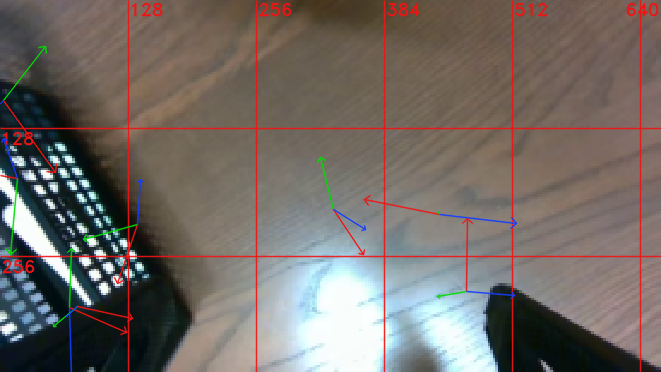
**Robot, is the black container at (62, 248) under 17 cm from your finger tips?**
nope

